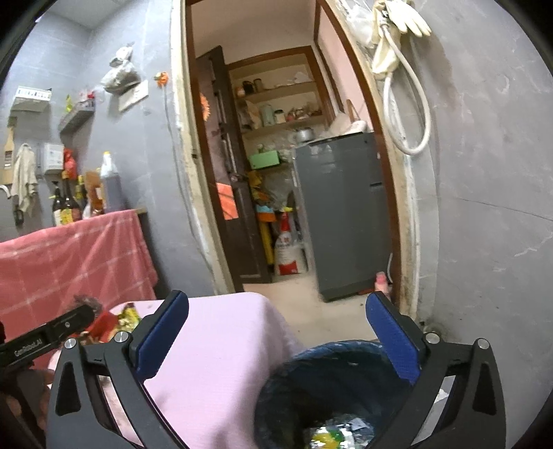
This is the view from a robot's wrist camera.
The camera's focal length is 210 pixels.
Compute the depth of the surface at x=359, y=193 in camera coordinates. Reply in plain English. 98.9 centimeters from the camera.
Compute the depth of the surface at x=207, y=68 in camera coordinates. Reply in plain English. 130.8 centimeters from the camera.
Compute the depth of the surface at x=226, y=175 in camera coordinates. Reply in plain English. 147.7 centimeters from the camera.
